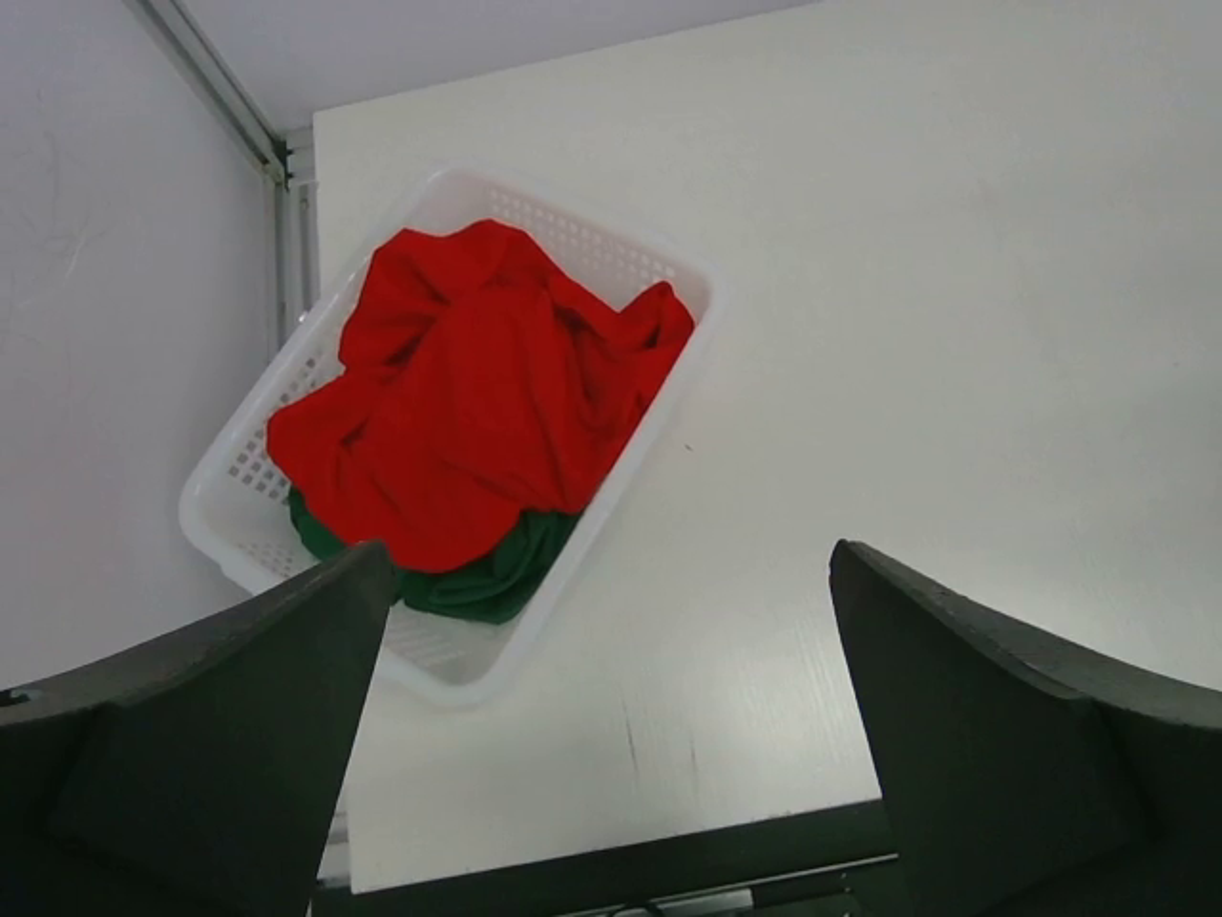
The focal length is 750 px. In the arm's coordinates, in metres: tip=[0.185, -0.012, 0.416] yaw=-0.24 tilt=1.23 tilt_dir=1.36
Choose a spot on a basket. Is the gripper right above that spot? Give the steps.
Basket: pixel (455, 663)
Going straight down, the gripper lands at: (666, 688)
Gap right in the picture ≈ -0.141 m
Gap up in the picture ≈ 0.013 m
Picture right, in the arm's axes = (cos(yaw), sin(yaw)) = (cos(-0.24), sin(-0.24)) = (0.971, -0.238)
Picture up, in the arm's axes = (-sin(yaw), cos(yaw)) = (0.238, 0.971)
Move = gap right * picture right + gap up * picture up = -0.141 * (0.971, -0.238) + 0.013 * (0.238, 0.971) = (-0.134, 0.046) m
Target = tip + move = (0.185, -0.012) + (-0.134, 0.046) = (0.051, 0.034) m
Distance to move = sqrt((-0.134)^2 + 0.046^2) = 0.142 m
Lined up (within 0.02 m)? 0.142 >= 0.02, so no
